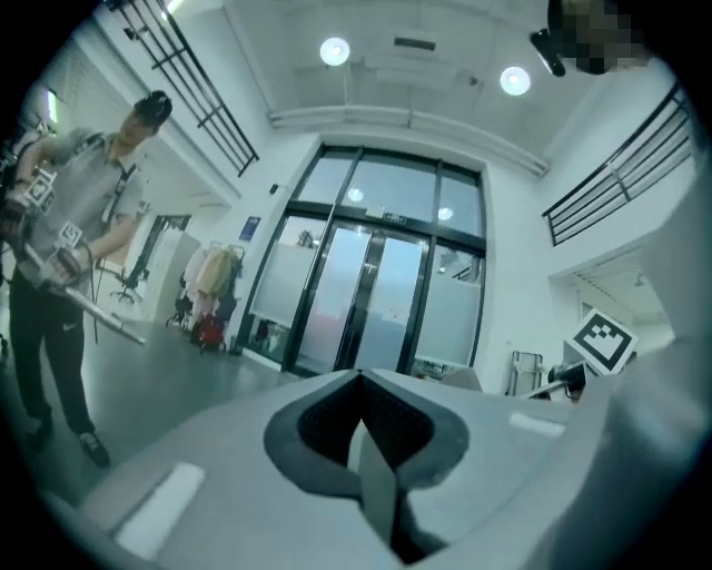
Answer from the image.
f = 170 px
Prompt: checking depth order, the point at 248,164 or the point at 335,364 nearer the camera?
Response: Closer: the point at 335,364

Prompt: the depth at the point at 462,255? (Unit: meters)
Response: Roughly 2.21 m.

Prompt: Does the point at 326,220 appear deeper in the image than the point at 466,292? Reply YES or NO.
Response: YES.

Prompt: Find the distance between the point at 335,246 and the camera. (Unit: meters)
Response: The depth is 2.40 m.

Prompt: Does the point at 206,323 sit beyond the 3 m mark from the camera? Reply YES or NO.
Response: NO.

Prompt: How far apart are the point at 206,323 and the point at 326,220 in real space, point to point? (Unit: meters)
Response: It's about 2.25 m.

